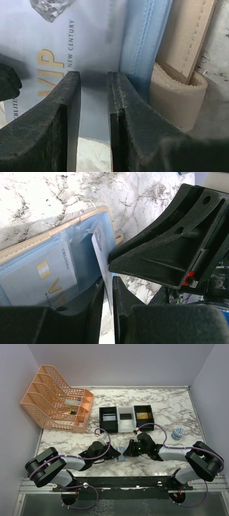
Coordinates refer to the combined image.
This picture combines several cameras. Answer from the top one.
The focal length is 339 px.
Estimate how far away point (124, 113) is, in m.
0.095
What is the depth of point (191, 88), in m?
0.132
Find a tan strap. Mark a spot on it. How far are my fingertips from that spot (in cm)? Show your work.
Where the fingertips would meet: pixel (95, 78), depth: about 14.9 cm
Tan strap: pixel (177, 97), depth: about 13.4 cm
Ahead = object depth - fingertip depth = 13.4 - 14.9 = -1.5 cm
Right of the fingertips: about 3.3 cm
Down from the fingertips: about 0.6 cm
Total distance = sqrt(ahead^2 + right^2 + down^2) = sqrt((-1.5)^2 + 3.3^2 + 0.6^2) = 3.7 cm
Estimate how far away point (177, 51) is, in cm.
13.6
